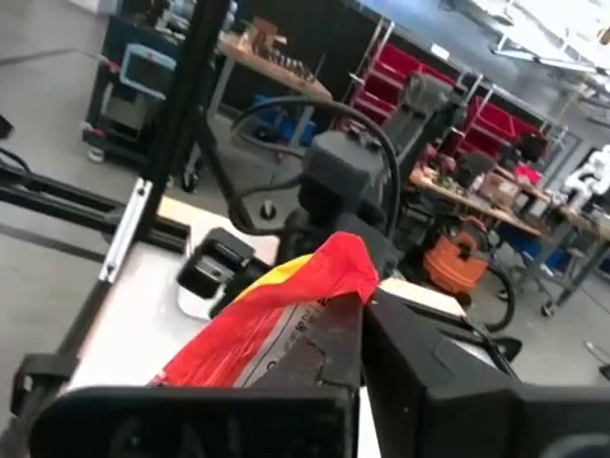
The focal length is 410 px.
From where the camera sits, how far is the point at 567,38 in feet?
14.06

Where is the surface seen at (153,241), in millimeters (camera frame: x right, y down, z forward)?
(-237, 19, 649)

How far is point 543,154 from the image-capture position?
4.32m

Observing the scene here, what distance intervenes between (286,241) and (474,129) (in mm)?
4852

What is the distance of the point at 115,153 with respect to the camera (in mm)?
2690

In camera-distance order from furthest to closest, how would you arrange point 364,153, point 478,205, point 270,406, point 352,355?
point 478,205, point 364,153, point 352,355, point 270,406

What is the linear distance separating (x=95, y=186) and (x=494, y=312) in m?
3.00

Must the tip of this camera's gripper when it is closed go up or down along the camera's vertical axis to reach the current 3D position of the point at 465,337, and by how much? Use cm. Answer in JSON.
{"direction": "down", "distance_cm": 20.3}

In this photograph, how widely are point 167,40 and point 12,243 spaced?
1.39 m

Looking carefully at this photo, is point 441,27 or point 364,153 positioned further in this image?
point 441,27

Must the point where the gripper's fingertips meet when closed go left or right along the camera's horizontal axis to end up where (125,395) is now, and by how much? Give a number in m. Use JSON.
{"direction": "left", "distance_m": 0.029}

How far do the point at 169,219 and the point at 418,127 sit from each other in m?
0.43

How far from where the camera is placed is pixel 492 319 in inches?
122.51

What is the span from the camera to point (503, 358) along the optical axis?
820 mm

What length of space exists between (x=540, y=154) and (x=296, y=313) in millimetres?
4989

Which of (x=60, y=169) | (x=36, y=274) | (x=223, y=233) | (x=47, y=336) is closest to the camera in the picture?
(x=223, y=233)

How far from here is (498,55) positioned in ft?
15.16

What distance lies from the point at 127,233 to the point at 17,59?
3.40 meters

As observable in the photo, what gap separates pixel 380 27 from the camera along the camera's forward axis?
13.450 feet

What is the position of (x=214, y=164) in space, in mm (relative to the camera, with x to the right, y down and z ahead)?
(-132, -93, 605)

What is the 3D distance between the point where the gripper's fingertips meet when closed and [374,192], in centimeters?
24.1

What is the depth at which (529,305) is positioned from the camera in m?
3.78

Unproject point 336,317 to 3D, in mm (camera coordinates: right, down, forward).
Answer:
(6, 18, 83)

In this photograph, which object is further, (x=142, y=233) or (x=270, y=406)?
(x=142, y=233)

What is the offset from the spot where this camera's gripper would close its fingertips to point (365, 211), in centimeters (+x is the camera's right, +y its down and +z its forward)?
(3.8, -3.4, 24.2)

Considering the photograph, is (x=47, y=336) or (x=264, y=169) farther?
(x=264, y=169)

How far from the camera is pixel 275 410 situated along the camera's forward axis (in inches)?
1.37
